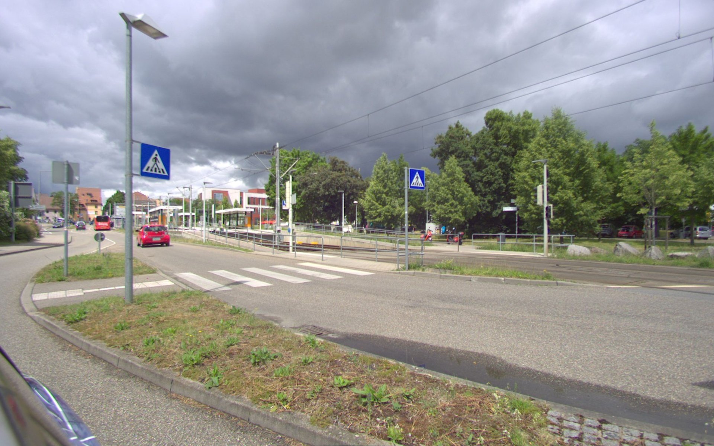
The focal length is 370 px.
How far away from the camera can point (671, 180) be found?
1524cm

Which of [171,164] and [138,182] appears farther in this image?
[171,164]

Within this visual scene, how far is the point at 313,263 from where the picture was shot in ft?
44.9

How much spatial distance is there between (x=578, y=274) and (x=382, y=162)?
30.5m

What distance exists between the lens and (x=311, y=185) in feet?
151

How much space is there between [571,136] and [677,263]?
48.5 ft

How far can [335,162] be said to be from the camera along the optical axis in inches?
1861

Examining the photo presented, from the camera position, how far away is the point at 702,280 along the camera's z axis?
29.9 ft

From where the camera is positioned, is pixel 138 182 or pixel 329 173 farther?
pixel 329 173

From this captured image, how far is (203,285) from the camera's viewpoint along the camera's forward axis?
9.27 m

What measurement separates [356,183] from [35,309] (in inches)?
1515

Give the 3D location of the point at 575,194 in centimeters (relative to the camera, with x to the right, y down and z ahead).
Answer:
(1474, -173, 2444)

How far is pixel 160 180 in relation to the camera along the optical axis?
6816mm

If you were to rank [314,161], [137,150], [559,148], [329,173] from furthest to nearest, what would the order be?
[314,161]
[329,173]
[559,148]
[137,150]

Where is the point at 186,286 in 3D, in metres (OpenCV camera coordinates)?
(-4.05, 1.55, 9.13)

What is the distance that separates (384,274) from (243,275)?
424cm

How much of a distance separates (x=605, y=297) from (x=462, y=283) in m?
2.88

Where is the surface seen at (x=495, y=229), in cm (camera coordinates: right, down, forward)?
(1442, 76, 3714)

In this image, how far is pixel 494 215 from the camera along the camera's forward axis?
3615 cm

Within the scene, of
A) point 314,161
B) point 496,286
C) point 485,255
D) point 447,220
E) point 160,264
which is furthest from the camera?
point 314,161

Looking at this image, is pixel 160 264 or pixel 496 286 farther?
pixel 160 264

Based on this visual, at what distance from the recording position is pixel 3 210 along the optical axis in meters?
28.7

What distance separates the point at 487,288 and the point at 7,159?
3130 centimetres
